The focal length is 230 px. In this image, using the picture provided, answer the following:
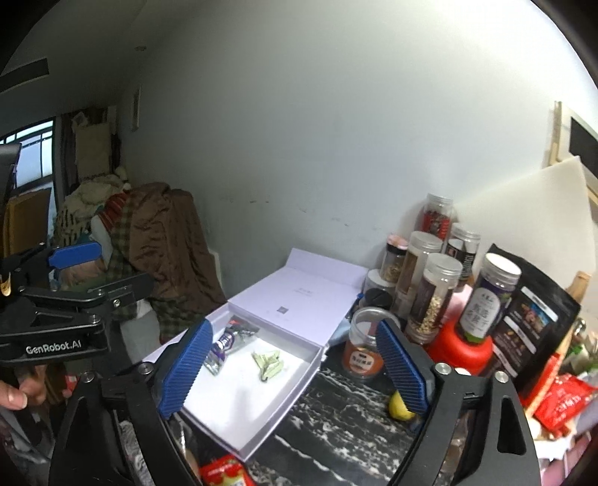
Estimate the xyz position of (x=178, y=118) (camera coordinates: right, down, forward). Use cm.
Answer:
(-60.2, -70.2, 91.7)

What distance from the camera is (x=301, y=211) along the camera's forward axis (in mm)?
637

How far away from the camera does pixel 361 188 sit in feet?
1.664

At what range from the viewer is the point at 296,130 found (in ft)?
1.834

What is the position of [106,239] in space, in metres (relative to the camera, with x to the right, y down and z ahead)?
(-0.679, -0.058, 0.621)

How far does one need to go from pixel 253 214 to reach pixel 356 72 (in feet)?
1.785

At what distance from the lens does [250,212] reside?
76.9 cm

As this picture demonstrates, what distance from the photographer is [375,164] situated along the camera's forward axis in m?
0.466

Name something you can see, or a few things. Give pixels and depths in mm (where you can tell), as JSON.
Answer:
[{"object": "white open box", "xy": [299, 374]}, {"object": "crumpled green packet", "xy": [267, 363], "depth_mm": 378}]

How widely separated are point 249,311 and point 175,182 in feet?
3.240

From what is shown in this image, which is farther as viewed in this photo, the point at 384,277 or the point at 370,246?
the point at 370,246

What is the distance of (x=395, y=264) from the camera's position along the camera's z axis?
0.461m

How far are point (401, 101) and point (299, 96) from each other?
0.276 m

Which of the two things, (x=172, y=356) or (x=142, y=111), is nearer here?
(x=172, y=356)

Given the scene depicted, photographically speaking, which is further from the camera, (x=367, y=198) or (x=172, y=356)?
(x=367, y=198)

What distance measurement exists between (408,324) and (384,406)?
0.149 metres

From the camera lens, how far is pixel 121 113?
168.4cm

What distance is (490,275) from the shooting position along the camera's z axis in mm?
206
